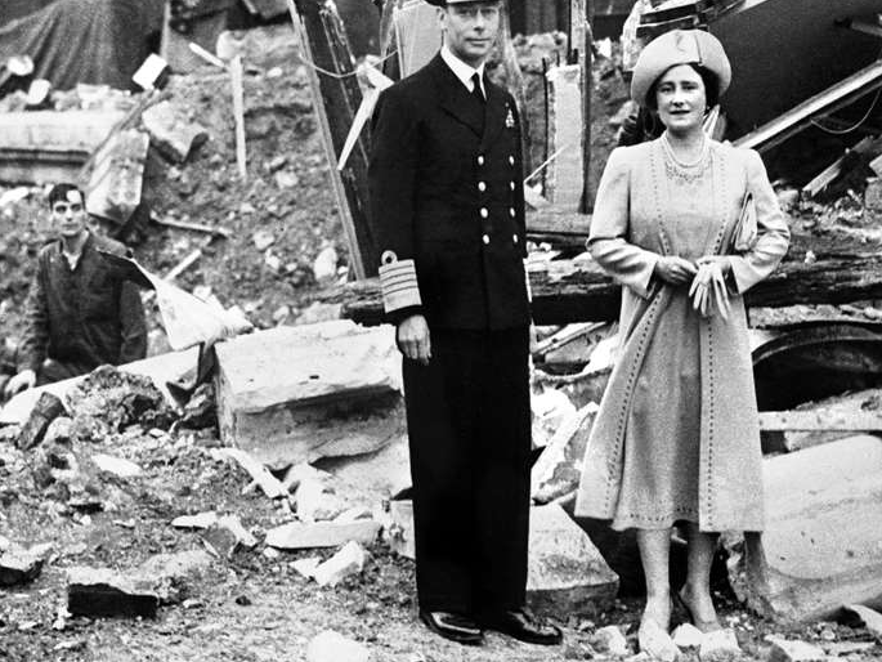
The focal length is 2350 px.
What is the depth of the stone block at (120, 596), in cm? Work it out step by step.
Edges: (65, 594), (162, 594)
True span ≈ 29.0 cm
Apparent span = 162 - 65 = 97 px
Depth = focal length * true span / apparent span = 2350 * 29.0 / 97 = 702.6 cm
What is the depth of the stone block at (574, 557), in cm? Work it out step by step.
Edges: (559, 504), (559, 620)
True span ≈ 35.3 cm
Apparent span = 620 - 504 = 116 px
Depth = focal length * true span / apparent span = 2350 * 35.3 / 116 = 715.1 cm
